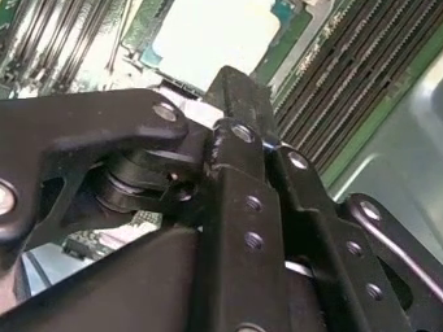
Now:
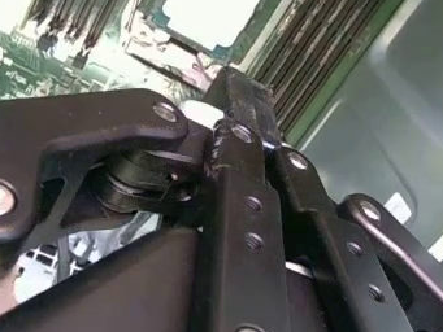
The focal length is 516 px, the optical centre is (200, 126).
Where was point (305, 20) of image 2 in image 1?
[332, 58]
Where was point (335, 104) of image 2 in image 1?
[366, 159]
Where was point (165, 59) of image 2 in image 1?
hidden
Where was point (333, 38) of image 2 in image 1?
[366, 80]
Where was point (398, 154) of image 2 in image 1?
out of view
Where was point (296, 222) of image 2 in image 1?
on the gripper
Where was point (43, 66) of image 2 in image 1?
hidden
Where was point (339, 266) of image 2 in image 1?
on the gripper
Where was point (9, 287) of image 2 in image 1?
on the gripper
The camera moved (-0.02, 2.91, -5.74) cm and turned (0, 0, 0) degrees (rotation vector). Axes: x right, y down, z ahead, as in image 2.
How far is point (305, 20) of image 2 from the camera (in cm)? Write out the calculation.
Match in image 1: (332, 58)
Lens distortion: small
Without the rotation = (332, 58) rotated by (0, 0, 0) degrees = (332, 58)
Shift in y = 58 - 20 = 38 px
Pixels from centre = 58 - 126 = -68 px
Depth = (focal length * move down - pixels from centre * move ahead) / shift = (516 * 2.91 - (-68) * (-5.74)) / 38 = (1501.56 - 390.32) / 38 = 1111.24 / 38 = 29.2 cm
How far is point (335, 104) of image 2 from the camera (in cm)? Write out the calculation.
Match in image 1: (366, 159)
Lens distortion: small
Without the rotation = (366, 159) rotated by (0, 0, 0) degrees = (366, 159)
Shift in y = 159 - 104 = 55 px
Pixels from centre = 159 - 126 = 33 px
Depth = (focal length * move down - pixels from centre * move ahead) / shift = (516 * 2.91 - 33 * (-5.74)) / 55 = (1501.56 - (-189.42)) / 55 = 1690.98 / 55 = 30.7 cm
